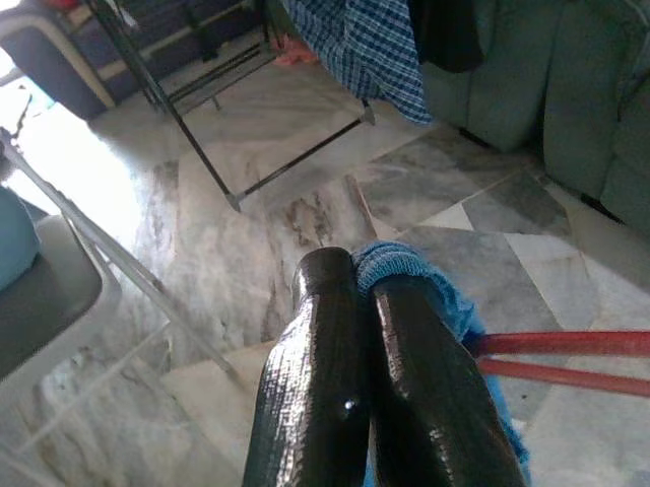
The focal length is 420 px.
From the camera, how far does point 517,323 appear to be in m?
0.88

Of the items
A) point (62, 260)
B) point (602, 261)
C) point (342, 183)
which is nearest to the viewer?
point (62, 260)

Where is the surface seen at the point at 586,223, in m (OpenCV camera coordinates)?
(0.626, -0.048, 0.975)

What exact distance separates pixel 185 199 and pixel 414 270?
131.7 centimetres

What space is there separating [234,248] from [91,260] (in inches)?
17.84

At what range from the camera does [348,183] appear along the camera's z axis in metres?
1.20

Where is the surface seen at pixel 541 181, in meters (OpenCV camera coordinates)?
(0.565, -0.164, 1.064)

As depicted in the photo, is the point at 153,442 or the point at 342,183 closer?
the point at 153,442

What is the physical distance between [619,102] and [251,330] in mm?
906

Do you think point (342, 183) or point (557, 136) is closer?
point (557, 136)

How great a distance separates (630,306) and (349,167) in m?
0.78

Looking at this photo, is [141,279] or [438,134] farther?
[438,134]

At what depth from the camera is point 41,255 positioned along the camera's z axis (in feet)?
2.55

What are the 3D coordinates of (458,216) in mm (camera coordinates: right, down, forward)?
(343, -70, 1059)

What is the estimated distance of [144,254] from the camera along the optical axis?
1216 mm

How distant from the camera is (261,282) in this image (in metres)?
1.08

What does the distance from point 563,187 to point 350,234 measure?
1.829 ft

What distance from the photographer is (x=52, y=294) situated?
70.6cm

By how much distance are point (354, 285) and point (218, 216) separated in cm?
120.8

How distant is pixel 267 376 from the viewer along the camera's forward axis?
0.07m

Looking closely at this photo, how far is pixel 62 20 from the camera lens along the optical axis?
4.799 feet

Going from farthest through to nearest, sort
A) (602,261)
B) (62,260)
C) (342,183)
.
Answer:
(342,183), (602,261), (62,260)

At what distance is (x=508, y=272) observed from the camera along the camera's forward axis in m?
0.95
